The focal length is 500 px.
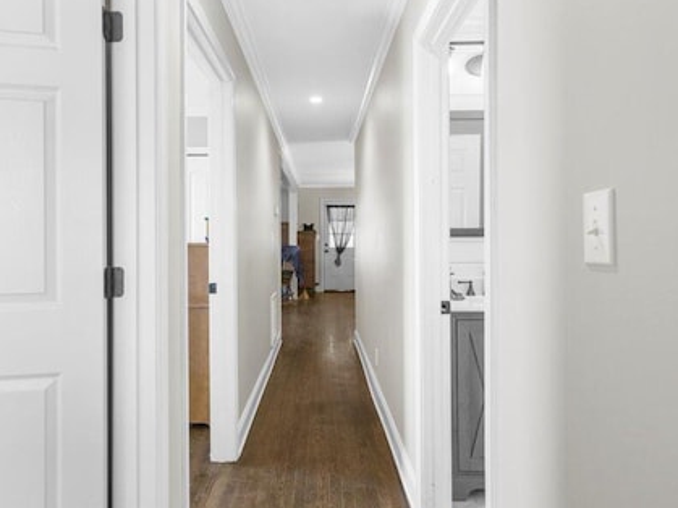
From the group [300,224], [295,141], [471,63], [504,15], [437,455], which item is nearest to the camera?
[504,15]

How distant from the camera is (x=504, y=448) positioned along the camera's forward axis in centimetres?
114

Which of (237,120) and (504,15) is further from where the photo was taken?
(237,120)

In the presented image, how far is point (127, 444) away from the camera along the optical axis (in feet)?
4.53

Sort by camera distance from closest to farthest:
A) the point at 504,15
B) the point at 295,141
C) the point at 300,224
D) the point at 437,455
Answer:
the point at 504,15 → the point at 437,455 → the point at 295,141 → the point at 300,224

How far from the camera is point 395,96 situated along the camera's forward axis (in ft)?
9.08

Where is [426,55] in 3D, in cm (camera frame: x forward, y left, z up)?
(211, -36, 84)

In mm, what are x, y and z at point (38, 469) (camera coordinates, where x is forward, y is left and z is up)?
(1302, 817, -585)

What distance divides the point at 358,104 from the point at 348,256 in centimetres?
690

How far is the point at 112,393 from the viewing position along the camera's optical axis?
138 cm

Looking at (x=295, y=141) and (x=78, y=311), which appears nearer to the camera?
(x=78, y=311)

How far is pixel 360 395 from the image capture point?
384cm

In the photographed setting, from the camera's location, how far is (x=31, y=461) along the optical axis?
1296 mm

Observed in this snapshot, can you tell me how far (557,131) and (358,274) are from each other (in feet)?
15.0

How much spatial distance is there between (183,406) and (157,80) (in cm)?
107

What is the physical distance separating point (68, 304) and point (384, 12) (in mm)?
2171

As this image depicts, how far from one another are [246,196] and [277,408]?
1516 mm

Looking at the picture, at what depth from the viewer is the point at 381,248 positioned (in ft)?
11.7

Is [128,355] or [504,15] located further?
[128,355]

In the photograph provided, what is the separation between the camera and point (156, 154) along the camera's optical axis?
4.49 ft

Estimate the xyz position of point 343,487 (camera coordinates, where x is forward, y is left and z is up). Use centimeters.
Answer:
(239, -2, -111)

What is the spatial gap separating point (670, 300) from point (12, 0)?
5.29 feet

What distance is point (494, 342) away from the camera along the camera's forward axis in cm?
117
